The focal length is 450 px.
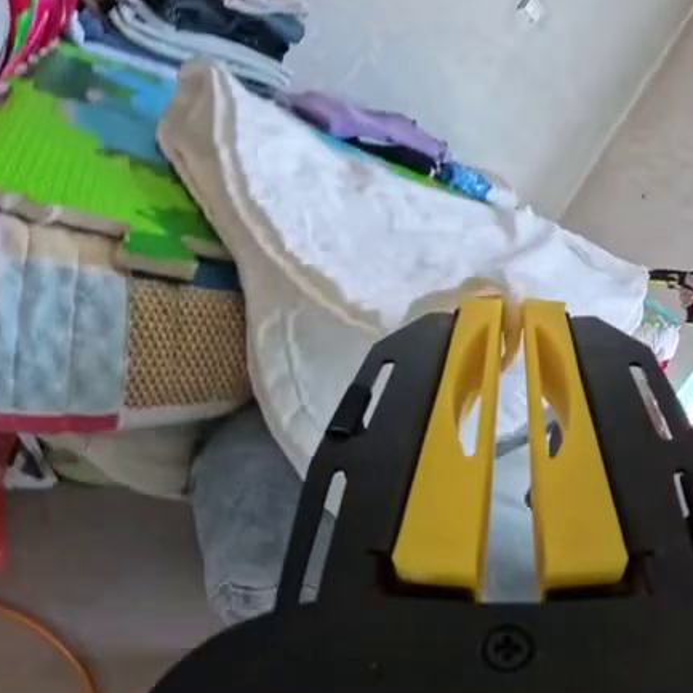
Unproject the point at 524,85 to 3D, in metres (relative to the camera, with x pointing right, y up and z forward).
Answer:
(0.623, 1.009, 1.457)

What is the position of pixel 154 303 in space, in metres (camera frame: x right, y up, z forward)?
(-0.118, 0.023, 0.273)

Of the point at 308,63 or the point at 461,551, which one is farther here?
the point at 308,63

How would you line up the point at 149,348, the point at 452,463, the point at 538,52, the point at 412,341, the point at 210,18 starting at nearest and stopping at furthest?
the point at 452,463
the point at 412,341
the point at 149,348
the point at 210,18
the point at 538,52

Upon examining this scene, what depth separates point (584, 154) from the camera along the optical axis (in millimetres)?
1878

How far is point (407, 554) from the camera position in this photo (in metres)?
0.07

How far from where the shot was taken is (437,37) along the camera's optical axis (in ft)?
3.97

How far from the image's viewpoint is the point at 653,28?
1421 millimetres

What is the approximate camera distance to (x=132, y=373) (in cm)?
26.9

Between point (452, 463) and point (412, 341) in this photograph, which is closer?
point (452, 463)

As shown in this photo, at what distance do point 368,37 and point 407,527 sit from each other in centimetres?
140.9

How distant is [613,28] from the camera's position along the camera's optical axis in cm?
137.4

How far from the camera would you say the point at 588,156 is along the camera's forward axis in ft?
6.20

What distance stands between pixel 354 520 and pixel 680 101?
2.46m

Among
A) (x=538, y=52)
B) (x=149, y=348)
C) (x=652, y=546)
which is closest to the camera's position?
(x=652, y=546)

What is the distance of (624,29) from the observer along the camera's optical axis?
1388 millimetres

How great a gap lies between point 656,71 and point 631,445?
253.7 centimetres

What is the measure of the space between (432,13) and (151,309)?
1363mm

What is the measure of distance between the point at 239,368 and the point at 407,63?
1.30 m

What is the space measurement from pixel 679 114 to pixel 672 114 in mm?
34

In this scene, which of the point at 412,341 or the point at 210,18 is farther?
the point at 210,18

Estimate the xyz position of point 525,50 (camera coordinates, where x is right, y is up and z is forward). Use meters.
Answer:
(0.585, 1.094, 1.342)

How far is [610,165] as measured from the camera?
6.177ft
